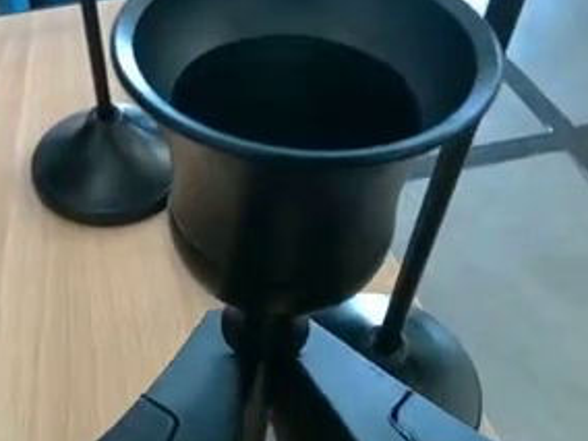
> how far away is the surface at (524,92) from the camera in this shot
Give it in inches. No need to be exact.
~77 in
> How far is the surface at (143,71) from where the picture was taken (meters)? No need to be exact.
~0.08 m
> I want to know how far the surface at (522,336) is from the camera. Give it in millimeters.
~1411 mm
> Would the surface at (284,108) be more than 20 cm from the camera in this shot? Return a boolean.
false
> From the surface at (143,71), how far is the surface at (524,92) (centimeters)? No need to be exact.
~200 cm
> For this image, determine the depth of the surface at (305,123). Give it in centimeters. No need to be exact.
~10 cm
